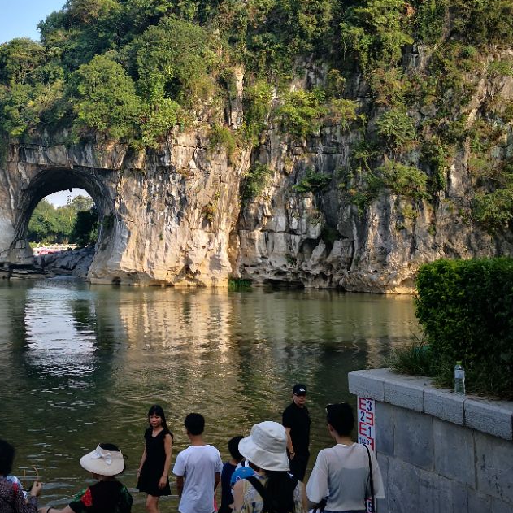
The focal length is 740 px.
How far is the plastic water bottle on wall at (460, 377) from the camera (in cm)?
549.6
